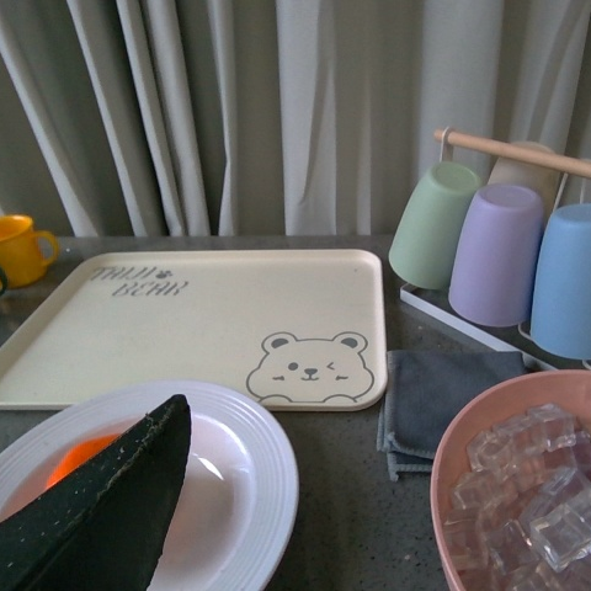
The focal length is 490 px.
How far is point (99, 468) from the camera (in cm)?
7.6
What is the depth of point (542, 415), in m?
0.308
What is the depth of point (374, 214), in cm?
68.8
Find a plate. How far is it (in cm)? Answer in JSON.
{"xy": [232, 526], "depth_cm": 32.1}
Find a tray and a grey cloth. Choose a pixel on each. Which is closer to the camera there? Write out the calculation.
Tray: pixel (281, 326), depth: about 51.7 cm
Grey cloth: pixel (431, 387), depth: about 42.0 cm
Compare the depths: 42.0 < 51.7
Closer: grey cloth
